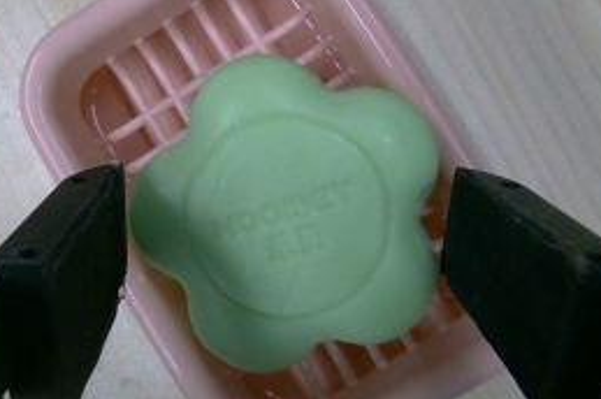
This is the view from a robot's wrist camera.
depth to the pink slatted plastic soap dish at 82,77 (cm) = 12.6
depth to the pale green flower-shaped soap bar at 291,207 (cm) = 9.6
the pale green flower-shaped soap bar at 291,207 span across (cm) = 5.5
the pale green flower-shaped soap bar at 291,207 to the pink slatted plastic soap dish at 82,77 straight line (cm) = 6.4
